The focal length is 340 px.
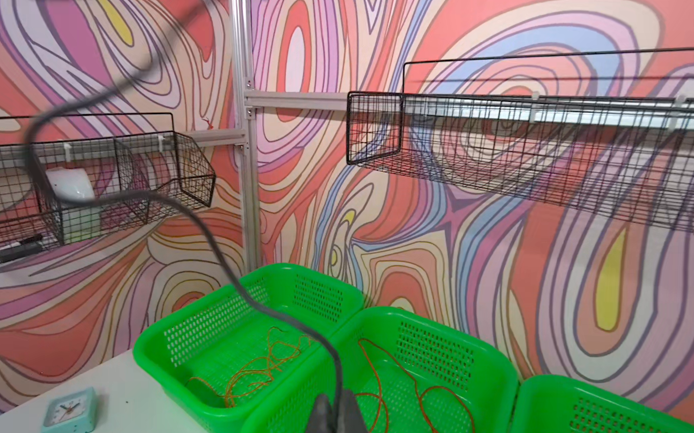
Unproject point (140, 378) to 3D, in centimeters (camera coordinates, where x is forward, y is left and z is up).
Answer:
(58.2, 37.2, -27.2)

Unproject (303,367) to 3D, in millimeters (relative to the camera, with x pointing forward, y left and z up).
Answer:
(489, 66, -208)

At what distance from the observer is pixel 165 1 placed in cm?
63.8

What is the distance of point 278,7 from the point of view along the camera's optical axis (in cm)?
71.4

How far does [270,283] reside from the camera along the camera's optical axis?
776mm

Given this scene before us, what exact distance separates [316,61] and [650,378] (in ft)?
2.353

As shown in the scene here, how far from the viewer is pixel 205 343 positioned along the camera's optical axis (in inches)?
25.10

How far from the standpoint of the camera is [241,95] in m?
0.792

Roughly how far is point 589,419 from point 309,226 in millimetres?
583

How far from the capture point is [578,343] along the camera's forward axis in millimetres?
508

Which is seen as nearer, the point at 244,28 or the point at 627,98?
the point at 627,98

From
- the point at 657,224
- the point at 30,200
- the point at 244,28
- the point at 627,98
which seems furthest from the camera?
the point at 244,28

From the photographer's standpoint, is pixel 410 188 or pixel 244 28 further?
pixel 244 28

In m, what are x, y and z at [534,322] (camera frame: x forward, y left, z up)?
(0.539, -0.289, -0.154)

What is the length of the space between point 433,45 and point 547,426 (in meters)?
0.564

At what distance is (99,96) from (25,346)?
17.28 inches

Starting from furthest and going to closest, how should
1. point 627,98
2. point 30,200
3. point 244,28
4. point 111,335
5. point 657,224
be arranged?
point 244,28, point 111,335, point 30,200, point 657,224, point 627,98

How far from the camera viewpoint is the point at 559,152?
1.568ft

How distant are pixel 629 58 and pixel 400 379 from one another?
0.541 m

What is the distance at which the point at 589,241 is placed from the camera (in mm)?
478

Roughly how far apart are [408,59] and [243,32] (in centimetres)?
41.5

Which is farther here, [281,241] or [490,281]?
[281,241]

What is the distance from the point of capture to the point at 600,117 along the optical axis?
40.5cm
